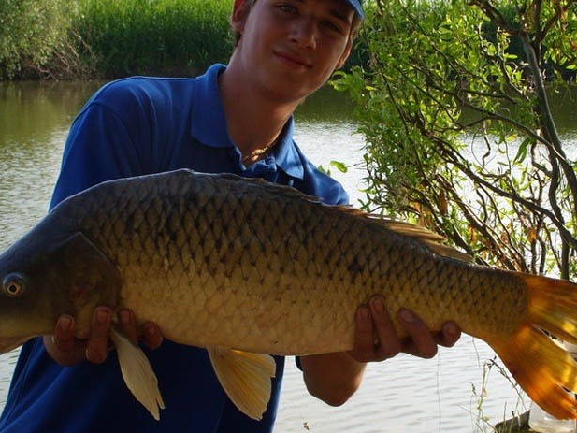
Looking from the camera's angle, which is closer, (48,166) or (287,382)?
(287,382)

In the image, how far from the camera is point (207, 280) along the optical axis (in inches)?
62.1

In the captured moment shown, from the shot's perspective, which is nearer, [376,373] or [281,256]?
[281,256]

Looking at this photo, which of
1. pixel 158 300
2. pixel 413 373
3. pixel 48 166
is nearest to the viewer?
pixel 158 300

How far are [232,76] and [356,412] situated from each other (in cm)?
293

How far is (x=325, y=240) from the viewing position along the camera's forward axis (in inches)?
64.0

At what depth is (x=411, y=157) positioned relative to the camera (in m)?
3.09

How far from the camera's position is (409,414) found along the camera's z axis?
4631 millimetres

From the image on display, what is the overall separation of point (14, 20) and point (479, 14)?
27.5 meters

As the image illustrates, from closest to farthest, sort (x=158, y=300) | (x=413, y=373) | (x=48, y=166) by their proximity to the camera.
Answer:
(x=158, y=300)
(x=413, y=373)
(x=48, y=166)

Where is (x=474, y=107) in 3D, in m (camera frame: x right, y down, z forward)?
(0.54, -0.32, 2.95)

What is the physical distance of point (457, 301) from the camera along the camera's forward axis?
169 centimetres

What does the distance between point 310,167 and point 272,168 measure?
15 cm

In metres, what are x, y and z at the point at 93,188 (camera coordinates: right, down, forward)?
(-0.30, -0.04, 1.61)

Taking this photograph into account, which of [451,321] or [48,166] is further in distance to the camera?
[48,166]

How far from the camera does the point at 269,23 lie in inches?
78.6

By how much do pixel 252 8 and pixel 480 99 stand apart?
122 cm

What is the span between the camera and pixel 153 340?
159 cm

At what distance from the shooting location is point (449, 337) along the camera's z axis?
170 cm

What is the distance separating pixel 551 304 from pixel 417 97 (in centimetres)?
148

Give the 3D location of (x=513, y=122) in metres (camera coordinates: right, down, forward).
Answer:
(0.62, -0.26, 2.81)

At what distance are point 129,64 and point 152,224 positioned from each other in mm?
27645

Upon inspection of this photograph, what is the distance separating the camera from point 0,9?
2907 cm
